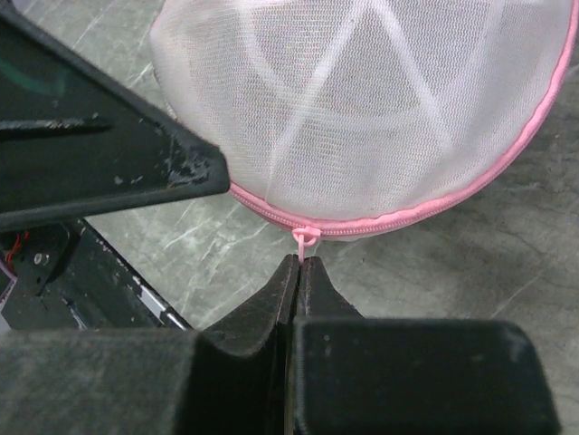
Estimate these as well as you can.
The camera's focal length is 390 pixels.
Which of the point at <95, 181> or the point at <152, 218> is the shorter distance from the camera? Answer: The point at <95, 181>
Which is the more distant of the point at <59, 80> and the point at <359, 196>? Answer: The point at <359, 196>
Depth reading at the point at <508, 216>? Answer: 20.3 centimeters
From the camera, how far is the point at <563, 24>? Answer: 13.2 centimeters
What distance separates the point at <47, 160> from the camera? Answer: 10.7 centimeters
